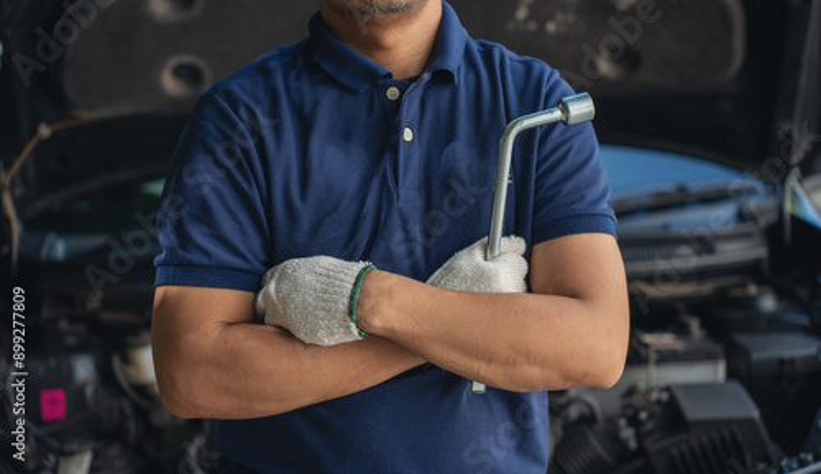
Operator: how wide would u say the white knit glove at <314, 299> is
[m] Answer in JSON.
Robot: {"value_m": 0.10}
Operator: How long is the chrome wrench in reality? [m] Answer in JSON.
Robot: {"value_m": 0.32}
